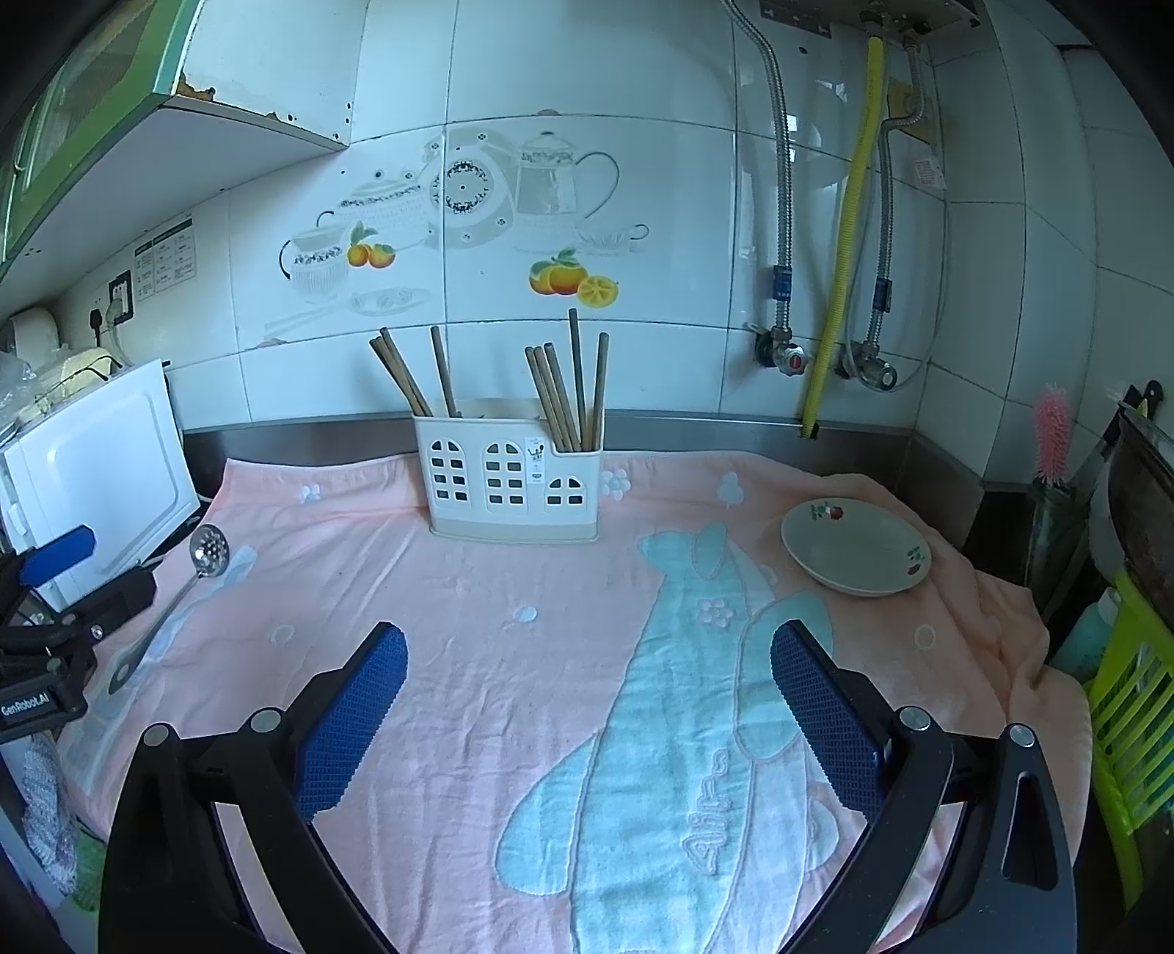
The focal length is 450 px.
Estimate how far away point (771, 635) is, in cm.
37.0
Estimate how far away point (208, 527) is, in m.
0.398
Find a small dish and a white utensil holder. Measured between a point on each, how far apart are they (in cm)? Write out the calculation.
Small dish: pixel (858, 548), depth: about 45.9 cm
White utensil holder: pixel (499, 481), depth: about 45.8 cm
Gap across the image: about 41.5 cm
Depth gap = 45.9 - 45.8 = 0.1 cm
Total distance = sqrt(gap across the image^2 + depth gap^2) = sqrt(41.5^2 + 0.1^2) = 41.5 cm
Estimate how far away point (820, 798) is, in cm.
22.5
